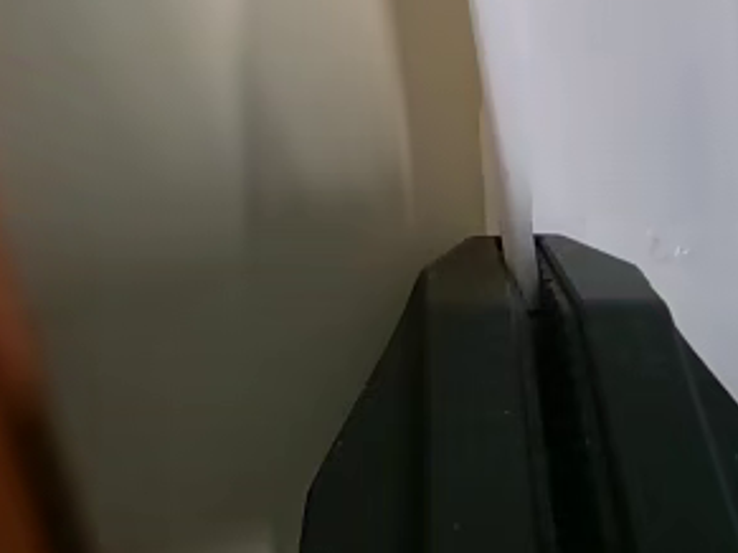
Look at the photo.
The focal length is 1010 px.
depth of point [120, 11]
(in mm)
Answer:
80 millimeters
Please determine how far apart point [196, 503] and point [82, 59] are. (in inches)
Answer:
1.4 inches
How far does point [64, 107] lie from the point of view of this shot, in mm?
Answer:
76 millimeters
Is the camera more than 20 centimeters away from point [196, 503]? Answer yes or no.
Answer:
No
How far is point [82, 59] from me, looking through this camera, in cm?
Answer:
7.7 centimeters
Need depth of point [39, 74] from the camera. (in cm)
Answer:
7.5 centimeters
